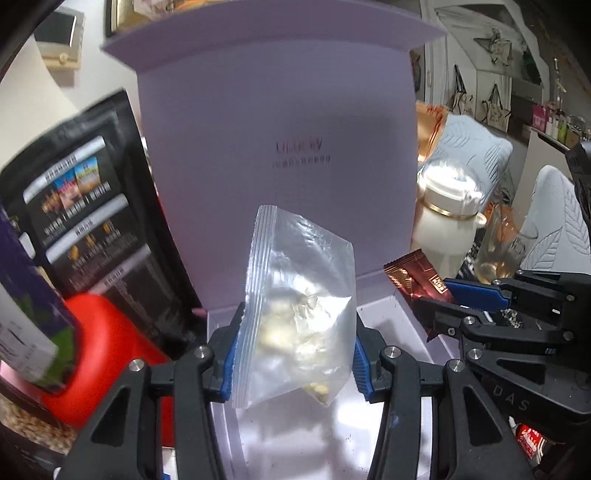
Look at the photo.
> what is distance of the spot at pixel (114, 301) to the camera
14.3 cm
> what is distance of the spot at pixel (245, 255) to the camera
18.5 cm
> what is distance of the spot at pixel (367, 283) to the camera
23.2 cm
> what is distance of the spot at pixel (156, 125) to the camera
11.9 cm
